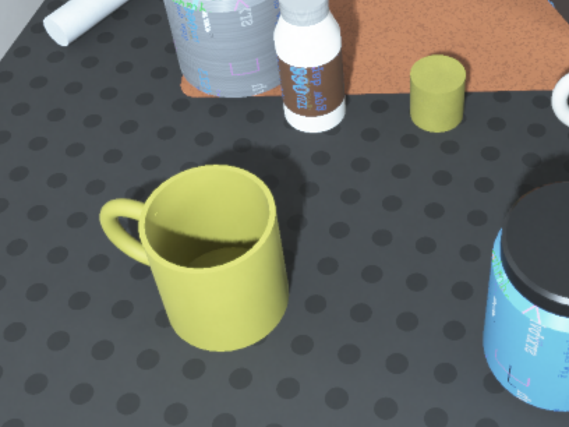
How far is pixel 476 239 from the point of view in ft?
1.866

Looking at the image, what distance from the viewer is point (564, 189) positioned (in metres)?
0.456

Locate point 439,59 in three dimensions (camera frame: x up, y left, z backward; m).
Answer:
(0.102, -0.103, -0.615)

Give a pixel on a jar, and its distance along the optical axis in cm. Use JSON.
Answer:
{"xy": [568, 295], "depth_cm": 41.9}

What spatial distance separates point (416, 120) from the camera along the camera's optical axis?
2.058 feet

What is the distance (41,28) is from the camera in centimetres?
72.8

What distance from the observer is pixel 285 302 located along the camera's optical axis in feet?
1.799

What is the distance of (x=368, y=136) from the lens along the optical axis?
629mm

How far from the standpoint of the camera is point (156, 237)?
1.734 ft

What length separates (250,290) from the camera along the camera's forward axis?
504 mm

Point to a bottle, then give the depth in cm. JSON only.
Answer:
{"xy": [310, 57], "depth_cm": 58.2}
